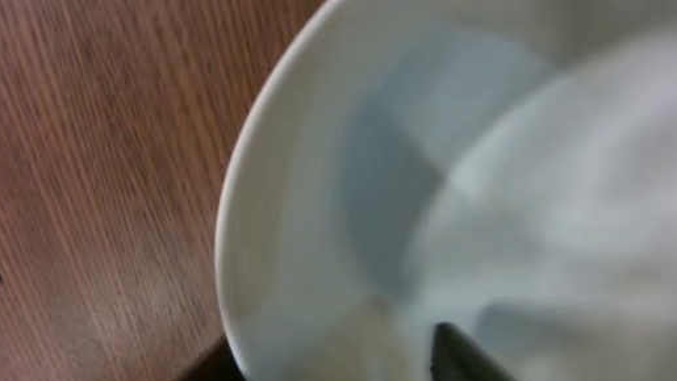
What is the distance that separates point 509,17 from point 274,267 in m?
0.07

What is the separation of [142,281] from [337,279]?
6.6 centimetres

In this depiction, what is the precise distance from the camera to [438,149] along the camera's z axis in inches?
3.79

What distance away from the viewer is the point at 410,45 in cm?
8.3

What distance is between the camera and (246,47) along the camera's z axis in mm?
98

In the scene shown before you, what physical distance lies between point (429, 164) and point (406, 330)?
0.138 ft

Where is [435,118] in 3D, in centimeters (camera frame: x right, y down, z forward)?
(2.1, -1.6, 9.3)

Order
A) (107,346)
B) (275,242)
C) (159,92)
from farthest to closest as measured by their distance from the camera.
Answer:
(107,346), (159,92), (275,242)

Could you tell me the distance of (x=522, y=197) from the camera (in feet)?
0.33

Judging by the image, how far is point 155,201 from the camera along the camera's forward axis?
116mm

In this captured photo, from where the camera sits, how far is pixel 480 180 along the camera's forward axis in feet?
0.33

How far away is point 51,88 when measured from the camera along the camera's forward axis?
0.11m

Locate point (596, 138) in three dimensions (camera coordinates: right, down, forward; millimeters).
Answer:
(57, -12, 93)

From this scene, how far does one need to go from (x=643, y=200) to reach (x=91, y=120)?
135mm

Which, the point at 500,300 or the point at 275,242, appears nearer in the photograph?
the point at 275,242

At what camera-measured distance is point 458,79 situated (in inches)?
3.49

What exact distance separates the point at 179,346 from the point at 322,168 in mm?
85

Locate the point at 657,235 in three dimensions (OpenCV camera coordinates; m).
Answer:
(0.077, 0.011, 0.100)

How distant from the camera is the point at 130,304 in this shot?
0.13 meters

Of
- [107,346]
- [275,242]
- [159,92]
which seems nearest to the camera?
[275,242]

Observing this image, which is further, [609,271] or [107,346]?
[107,346]

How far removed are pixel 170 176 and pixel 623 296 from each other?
0.12 metres

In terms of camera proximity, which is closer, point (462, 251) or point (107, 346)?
point (462, 251)
